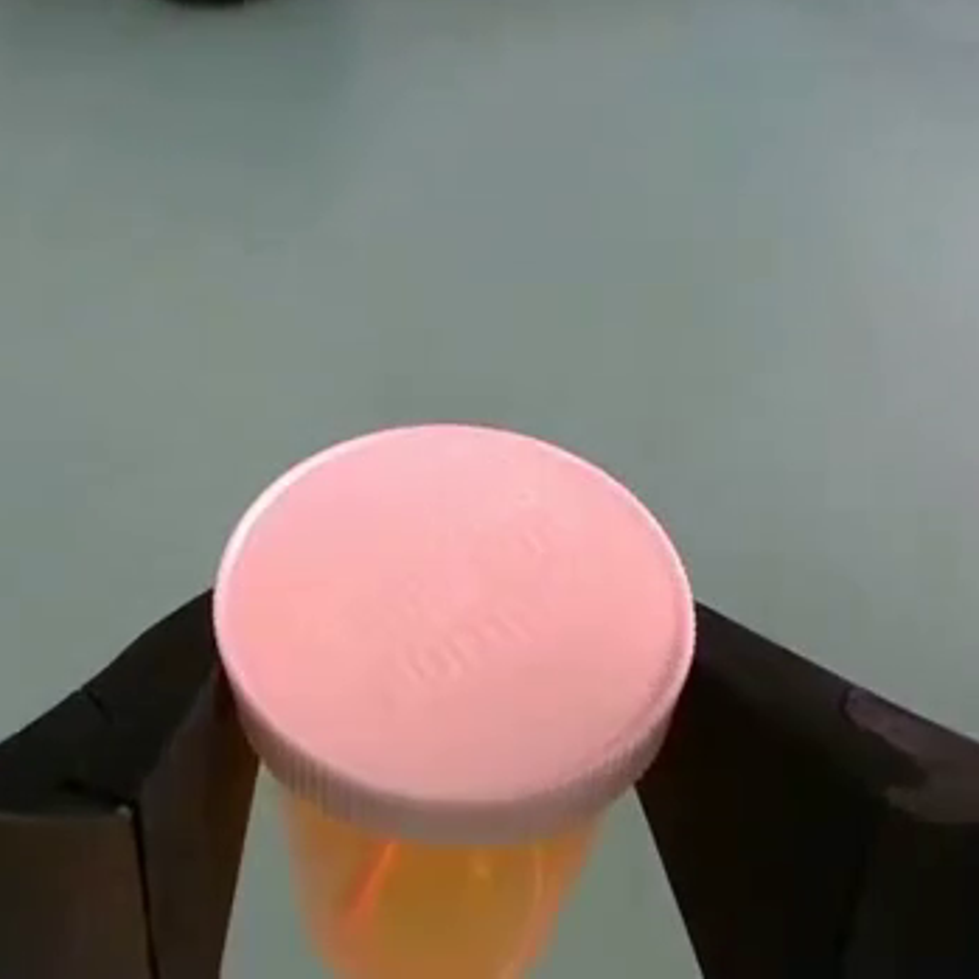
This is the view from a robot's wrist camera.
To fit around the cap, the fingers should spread 4.3 cm.
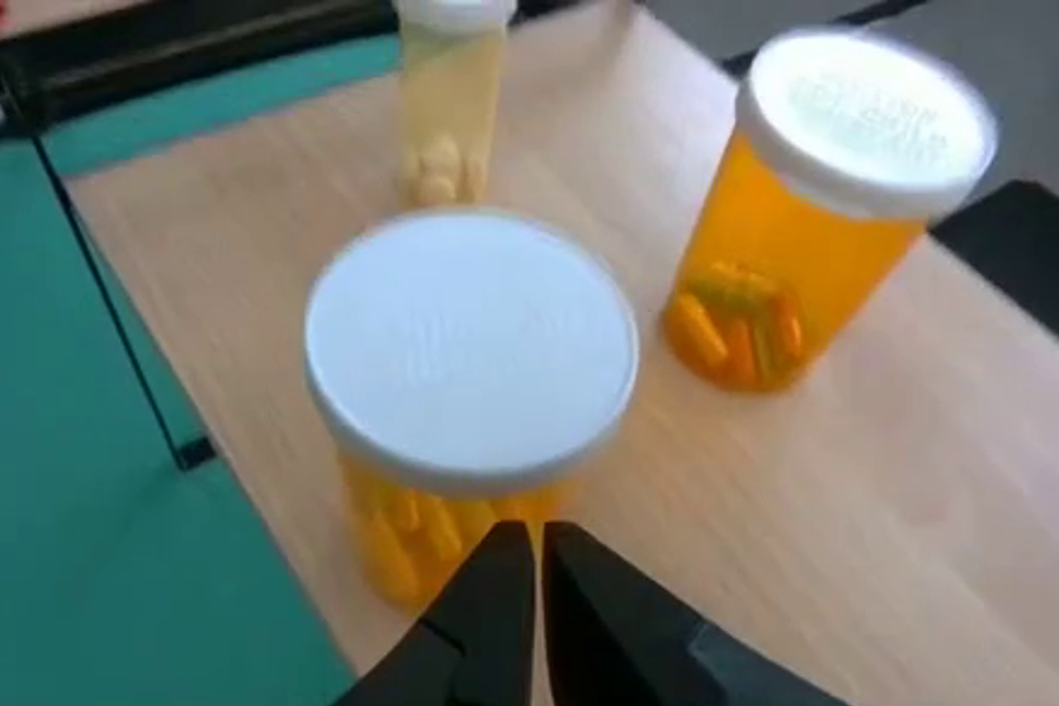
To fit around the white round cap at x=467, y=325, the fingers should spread 4.4 cm.
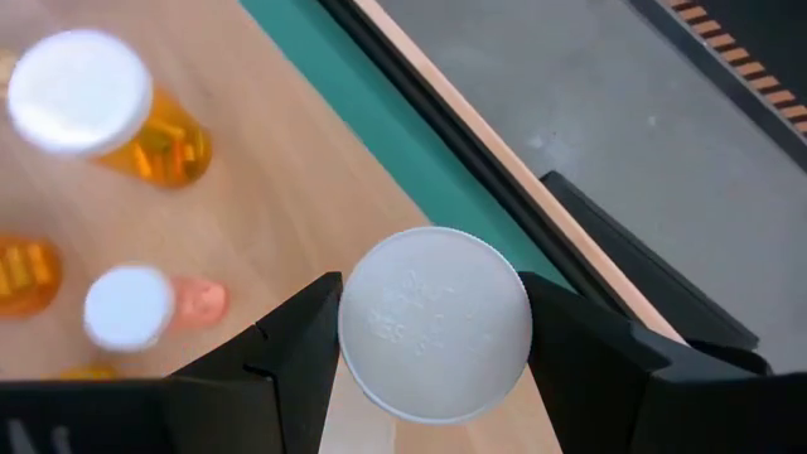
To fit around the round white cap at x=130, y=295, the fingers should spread 2.8 cm.
